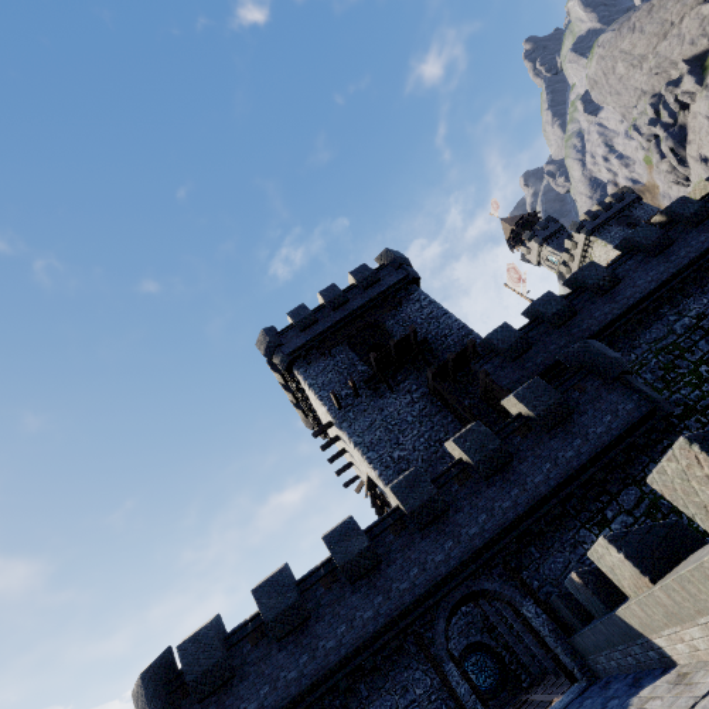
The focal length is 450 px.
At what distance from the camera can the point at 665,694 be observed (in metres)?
7.24

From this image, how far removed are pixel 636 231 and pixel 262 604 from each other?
2573 cm

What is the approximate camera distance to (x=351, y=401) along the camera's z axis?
25.8m

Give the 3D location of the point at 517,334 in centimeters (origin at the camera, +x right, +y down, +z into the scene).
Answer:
(797, -94, 2292)

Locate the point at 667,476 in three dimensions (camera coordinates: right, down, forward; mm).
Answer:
(3837, 1511, 5816)

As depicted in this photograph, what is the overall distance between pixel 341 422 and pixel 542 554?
12.3 metres

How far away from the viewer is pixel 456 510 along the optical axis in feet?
53.5

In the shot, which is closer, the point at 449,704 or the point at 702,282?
the point at 449,704

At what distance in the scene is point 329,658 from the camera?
14.3 meters

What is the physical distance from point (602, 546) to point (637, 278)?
1990 centimetres

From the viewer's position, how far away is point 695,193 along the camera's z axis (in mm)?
27364

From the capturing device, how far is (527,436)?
17.4m

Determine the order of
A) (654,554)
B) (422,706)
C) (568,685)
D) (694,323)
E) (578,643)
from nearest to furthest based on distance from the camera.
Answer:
(654,554)
(578,643)
(422,706)
(568,685)
(694,323)

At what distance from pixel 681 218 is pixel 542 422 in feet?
54.8

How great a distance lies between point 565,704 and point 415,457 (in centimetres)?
1150

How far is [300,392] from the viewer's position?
30.3 m

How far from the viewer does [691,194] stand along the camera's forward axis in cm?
2759

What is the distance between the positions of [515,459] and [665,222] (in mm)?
18055

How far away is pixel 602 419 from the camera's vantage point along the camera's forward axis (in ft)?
56.6

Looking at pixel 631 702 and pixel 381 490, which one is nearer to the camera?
pixel 631 702

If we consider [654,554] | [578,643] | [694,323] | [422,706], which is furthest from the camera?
[694,323]

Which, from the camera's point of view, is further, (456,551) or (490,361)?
(490,361)

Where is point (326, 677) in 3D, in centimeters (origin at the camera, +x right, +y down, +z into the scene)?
(-91, 1015, 1405)
